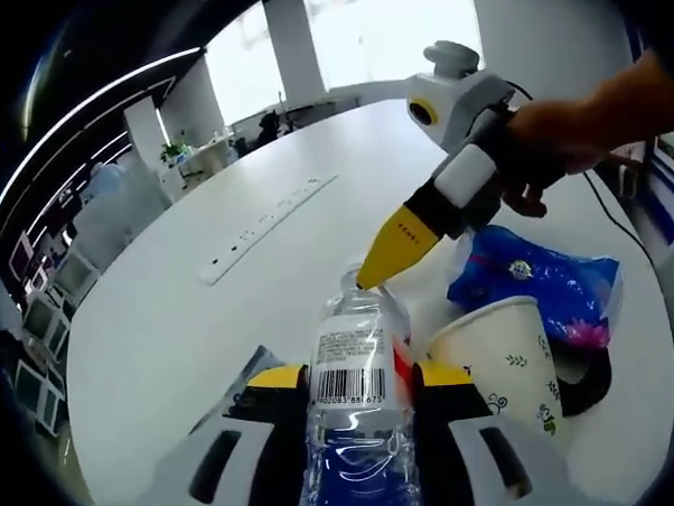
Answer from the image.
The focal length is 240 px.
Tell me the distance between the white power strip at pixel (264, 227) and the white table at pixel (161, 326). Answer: 202 mm
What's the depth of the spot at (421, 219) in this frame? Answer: 119 mm
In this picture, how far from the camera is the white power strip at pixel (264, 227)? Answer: 334 mm
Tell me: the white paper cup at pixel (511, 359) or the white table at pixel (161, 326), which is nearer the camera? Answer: the white paper cup
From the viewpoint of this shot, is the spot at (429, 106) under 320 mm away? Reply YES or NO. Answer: YES
